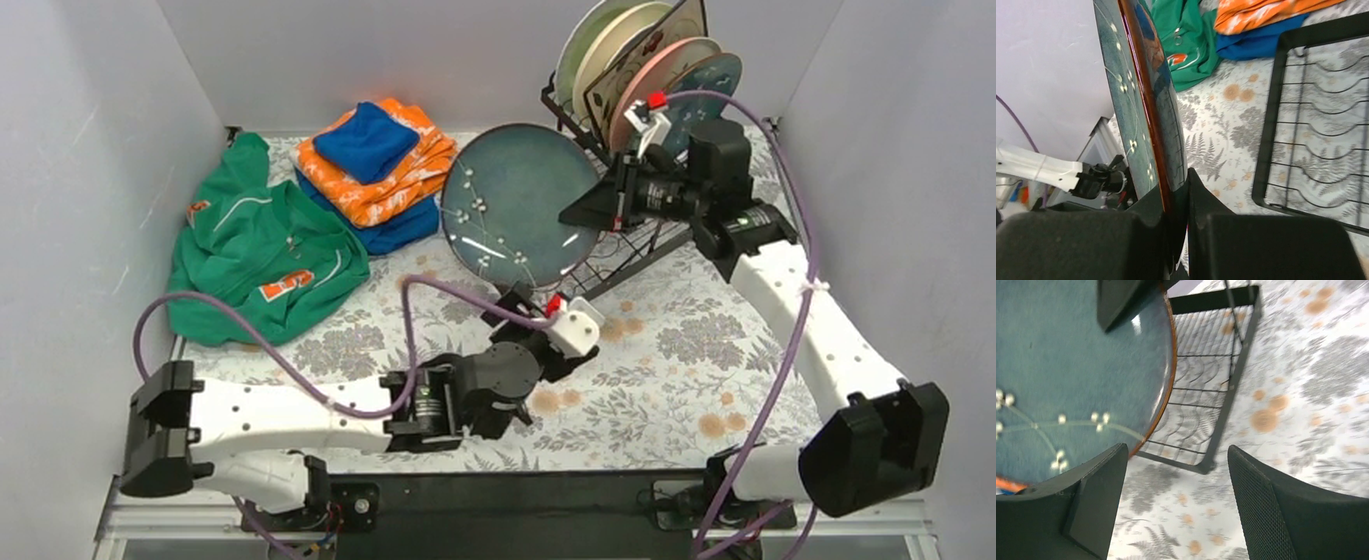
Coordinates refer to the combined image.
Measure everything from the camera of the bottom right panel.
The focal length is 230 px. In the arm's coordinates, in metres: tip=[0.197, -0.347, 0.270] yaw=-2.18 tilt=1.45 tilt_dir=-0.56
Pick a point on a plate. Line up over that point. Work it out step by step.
Plate: pixel (1066, 378)
Where the gripper would land: (1237, 515)
Offset right in the picture ≈ -0.082 m
Offset up in the picture ≈ 0.061 m
Picture right, in the arm's axes = (cos(yaw), sin(yaw)) = (cos(-2.18), sin(-2.18)) = (-0.572, -0.820)
Picture up, in the arm's axes = (-sin(yaw), cos(yaw)) = (0.820, -0.572)
Move = offset right × picture right + offset up × picture up = -0.082 × (-0.572, -0.820) + 0.061 × (0.820, -0.572) = (0.097, 0.032) m
Target = tip + move = (0.197, -0.347) + (0.097, 0.032) = (0.294, -0.315) m
Length of the move = √(0.097² + 0.032²) = 0.102 m
Lined up before moving (within 0.02 m)? 0.102 ≥ 0.02, so no
